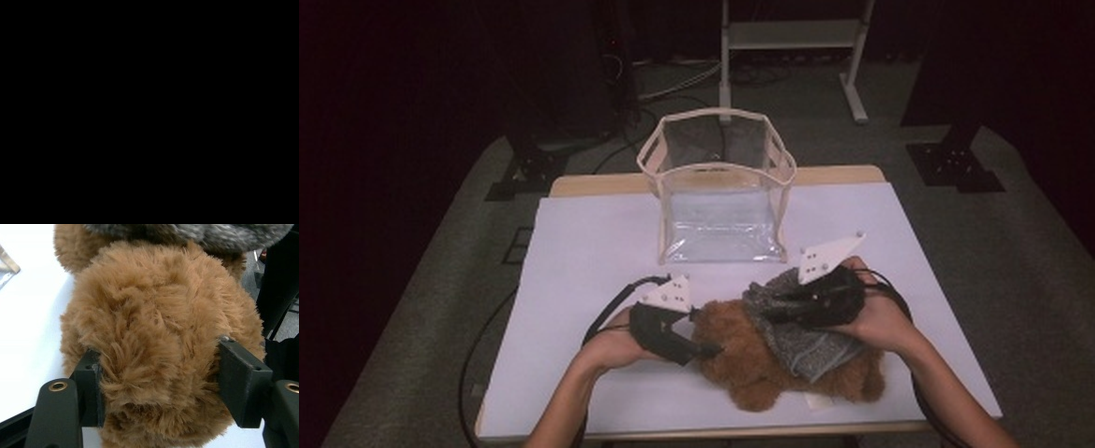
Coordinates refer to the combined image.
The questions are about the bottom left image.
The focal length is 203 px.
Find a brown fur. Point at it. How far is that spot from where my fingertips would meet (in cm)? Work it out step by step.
Where the fingertips would meet: at (163, 347), depth ≈ 11.2 cm
Brown fur: at (157, 317), depth ≈ 8.0 cm
Forward = object depth − fingertip depth = 8.0 − 11.2 = -3.2 cm
Right of the fingertips ≈ -0.5 cm
Down from the fingertips ≈ -1.4 cm
Total distance = √(forward² + right² + down²) = √((-3.2)² + (-0.5)² + (-1.4)²) = 3.5 cm
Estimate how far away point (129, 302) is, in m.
0.080
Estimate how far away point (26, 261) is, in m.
0.267
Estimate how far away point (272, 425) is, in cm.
6.4
